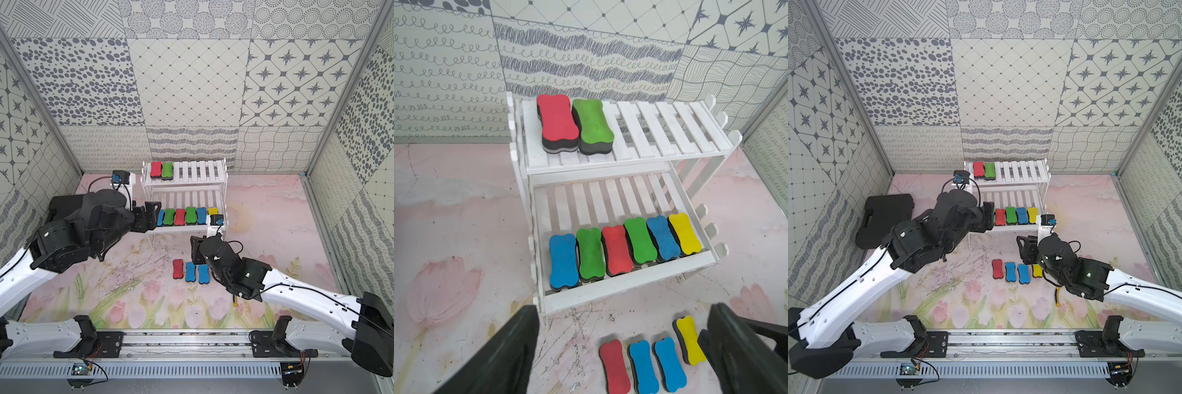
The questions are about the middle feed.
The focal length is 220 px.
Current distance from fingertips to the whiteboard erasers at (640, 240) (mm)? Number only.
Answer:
257
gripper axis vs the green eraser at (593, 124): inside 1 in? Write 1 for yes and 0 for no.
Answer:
0
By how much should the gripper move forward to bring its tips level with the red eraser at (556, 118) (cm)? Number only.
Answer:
18.7
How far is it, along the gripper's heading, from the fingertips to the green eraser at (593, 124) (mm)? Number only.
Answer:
192
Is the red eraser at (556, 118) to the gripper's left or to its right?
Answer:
left
